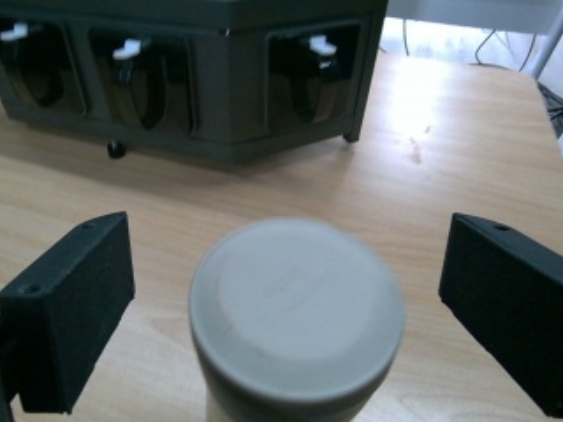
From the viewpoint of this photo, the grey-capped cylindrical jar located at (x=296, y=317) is 8.6 centimetres away.
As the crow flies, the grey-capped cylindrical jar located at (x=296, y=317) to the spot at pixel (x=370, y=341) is 1.6 centimetres.
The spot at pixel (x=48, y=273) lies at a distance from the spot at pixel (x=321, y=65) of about 23.4 centimetres.
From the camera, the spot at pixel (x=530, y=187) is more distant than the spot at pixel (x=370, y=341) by 24.9 centimetres.
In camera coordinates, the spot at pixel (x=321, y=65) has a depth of 26.1 centimetres.
